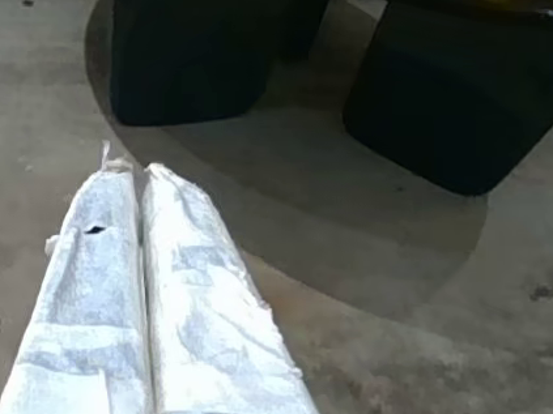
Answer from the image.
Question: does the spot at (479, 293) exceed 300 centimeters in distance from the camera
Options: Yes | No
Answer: No

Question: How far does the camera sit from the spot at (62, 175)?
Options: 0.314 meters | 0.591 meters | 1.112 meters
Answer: 1.112 meters

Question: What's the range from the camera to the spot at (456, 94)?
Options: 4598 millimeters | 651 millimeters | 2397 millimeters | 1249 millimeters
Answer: 1249 millimeters

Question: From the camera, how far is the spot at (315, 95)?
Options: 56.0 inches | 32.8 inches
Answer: 56.0 inches

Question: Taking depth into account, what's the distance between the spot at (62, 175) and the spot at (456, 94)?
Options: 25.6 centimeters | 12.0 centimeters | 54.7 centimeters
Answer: 54.7 centimeters

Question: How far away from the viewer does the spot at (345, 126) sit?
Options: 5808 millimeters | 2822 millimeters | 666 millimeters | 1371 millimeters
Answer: 1371 millimeters

